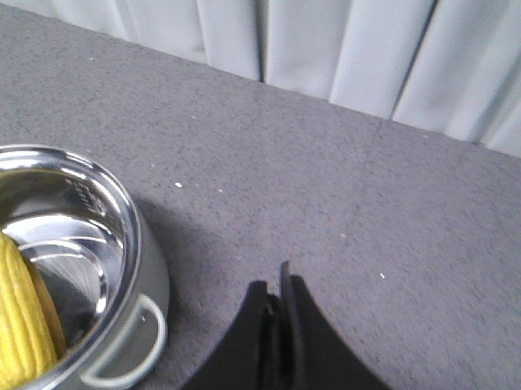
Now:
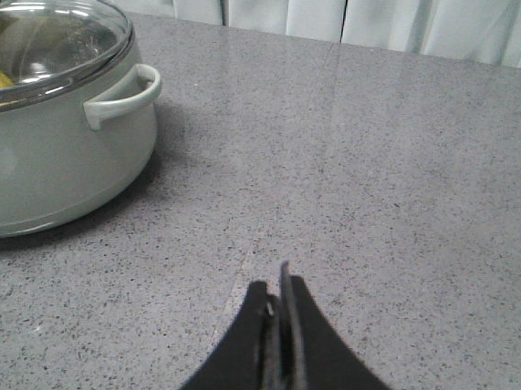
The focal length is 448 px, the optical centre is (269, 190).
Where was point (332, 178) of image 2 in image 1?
hidden
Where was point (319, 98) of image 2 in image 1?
[355, 223]
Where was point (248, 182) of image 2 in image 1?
hidden
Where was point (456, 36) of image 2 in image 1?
out of view
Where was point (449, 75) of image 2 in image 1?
[512, 188]
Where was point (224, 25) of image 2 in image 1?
[261, 82]
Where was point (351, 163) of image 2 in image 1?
[378, 342]
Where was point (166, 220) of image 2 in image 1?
out of view
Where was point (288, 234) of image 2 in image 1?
out of view
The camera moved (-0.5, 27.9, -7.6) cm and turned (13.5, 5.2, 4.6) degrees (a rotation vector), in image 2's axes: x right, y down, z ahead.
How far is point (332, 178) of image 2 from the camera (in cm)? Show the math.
Match in image 1: hidden, so can't triangulate
Depth by eye ≈ 47.3 cm
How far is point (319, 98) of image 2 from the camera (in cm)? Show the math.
Match in image 1: (355, 223)
Lens distortion: small
Corrected for the turn = (355, 223) rotated by (-13.5, -5.2, -4.6) degrees = (323, 326)
Disparity in y = 326 - 98 = 228 px
Pixels from centre = 326 - 190 = 136 px
Depth = (focal length · move down - pixels from centre · move ahead) / disparity = (448 · 27.9 - 136 · (-7.6)) / 228 = (12499.2 - (-1033.6)) / 228 = 13532.8 / 228 = 59.4 cm
